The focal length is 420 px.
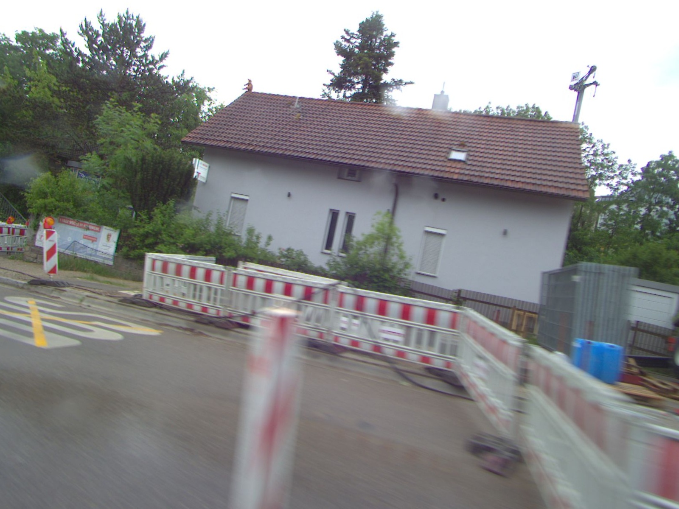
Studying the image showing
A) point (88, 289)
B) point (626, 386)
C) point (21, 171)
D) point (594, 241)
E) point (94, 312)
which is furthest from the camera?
point (594, 241)

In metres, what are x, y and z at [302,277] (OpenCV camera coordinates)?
(-1.15, 0.69, 12.87)

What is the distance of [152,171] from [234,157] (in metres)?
3.05

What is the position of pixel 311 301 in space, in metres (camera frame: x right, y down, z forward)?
(-0.49, 0.79, 7.30)

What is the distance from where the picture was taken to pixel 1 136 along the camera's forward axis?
843 inches

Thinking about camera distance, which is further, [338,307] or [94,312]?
[94,312]

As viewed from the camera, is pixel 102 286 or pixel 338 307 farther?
pixel 102 286

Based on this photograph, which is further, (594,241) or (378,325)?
(594,241)

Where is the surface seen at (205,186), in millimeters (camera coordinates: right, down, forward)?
(-5214, -2538, 16215)

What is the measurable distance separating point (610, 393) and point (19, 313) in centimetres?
1012

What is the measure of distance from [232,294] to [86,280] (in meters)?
6.01

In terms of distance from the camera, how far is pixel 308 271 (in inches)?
512

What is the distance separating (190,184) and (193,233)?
2.51 metres

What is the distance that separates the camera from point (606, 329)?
25.2 ft

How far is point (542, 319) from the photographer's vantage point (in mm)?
11029

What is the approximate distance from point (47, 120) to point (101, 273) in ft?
48.9

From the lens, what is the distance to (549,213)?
12.8 m

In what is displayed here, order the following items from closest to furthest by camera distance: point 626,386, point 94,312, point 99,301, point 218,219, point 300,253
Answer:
1. point 626,386
2. point 94,312
3. point 99,301
4. point 300,253
5. point 218,219

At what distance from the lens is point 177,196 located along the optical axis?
567 inches

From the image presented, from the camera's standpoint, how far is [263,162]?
15.6 meters

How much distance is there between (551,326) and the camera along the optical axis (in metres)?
10.2

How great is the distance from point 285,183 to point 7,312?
9669 millimetres

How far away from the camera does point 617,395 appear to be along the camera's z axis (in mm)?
6607
